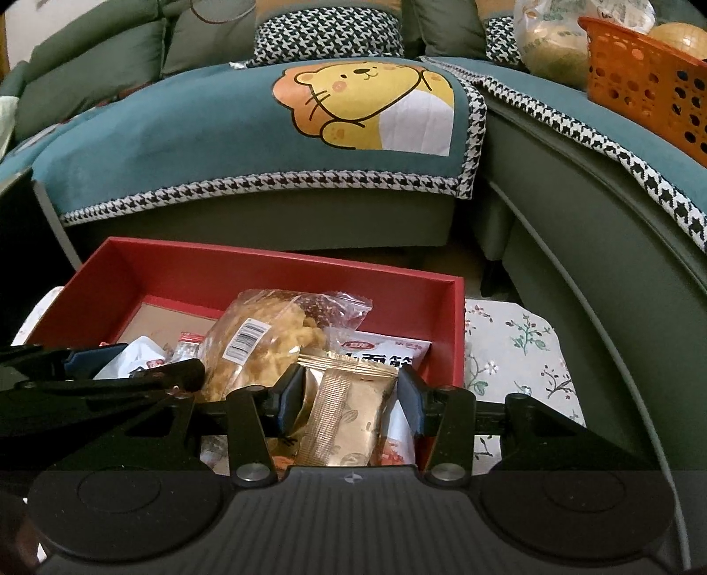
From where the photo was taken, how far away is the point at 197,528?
3.8 centimetres

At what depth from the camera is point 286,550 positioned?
3.7cm

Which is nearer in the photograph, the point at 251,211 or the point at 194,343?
the point at 194,343

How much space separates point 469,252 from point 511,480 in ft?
1.870

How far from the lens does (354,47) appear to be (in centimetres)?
55.2

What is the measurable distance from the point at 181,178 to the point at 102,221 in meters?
0.182

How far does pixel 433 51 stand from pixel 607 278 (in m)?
0.775

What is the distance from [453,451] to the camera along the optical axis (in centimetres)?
6.4

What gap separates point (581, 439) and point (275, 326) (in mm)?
144

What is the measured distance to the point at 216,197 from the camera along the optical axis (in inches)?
16.57

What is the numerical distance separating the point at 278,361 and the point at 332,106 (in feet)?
1.082

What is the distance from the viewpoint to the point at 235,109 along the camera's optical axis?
1.134 feet

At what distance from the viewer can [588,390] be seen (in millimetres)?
269

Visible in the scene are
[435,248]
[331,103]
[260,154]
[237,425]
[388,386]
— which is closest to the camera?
[237,425]

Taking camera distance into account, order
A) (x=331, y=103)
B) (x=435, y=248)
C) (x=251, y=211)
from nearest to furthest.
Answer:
(x=331, y=103) → (x=251, y=211) → (x=435, y=248)

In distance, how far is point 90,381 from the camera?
9.5 cm

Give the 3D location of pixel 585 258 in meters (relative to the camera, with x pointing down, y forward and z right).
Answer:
(-0.039, 0.258, 0.223)

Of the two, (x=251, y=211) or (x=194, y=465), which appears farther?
(x=251, y=211)

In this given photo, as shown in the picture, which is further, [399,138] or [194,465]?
[399,138]

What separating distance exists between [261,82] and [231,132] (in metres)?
0.077

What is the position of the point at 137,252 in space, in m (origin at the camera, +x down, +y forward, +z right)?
(-0.038, 0.227, -0.176)

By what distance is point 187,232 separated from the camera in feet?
1.501

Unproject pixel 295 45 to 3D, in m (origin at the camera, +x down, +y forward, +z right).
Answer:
(-0.543, 0.547, -0.122)
